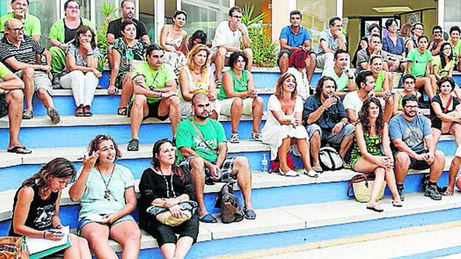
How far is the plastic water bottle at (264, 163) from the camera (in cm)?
557.4
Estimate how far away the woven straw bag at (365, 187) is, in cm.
535.9
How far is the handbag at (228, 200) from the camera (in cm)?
453.9
